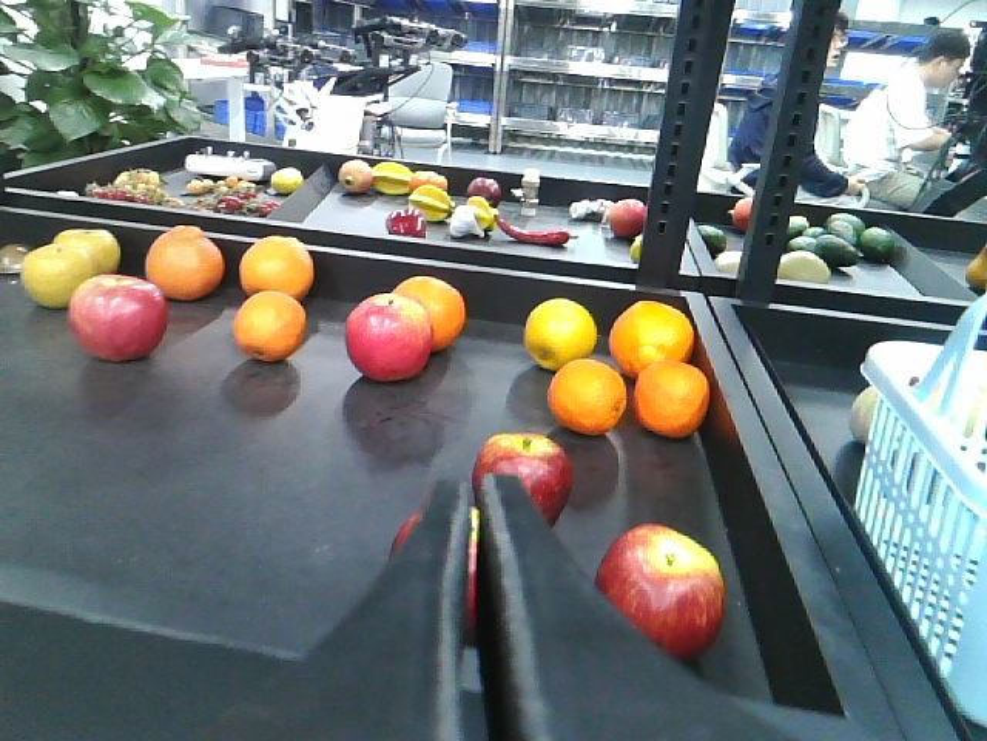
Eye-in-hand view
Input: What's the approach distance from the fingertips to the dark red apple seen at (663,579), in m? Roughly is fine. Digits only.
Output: 0.25
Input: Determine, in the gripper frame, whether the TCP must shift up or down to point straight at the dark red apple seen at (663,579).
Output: down
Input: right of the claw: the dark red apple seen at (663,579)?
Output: yes
